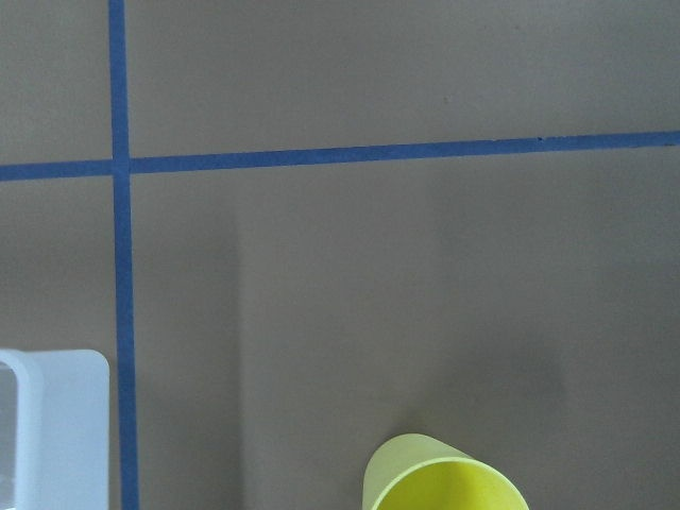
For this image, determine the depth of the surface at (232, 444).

28.9cm.

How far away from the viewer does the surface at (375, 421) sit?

29.6cm.

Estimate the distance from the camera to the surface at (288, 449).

29.1cm.

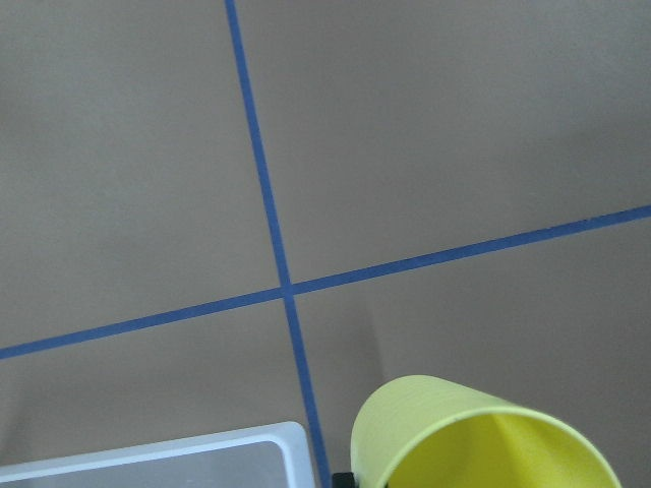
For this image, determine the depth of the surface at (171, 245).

44.9cm.

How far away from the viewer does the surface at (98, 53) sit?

49.5cm.

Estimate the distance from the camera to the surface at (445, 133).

43.1cm.

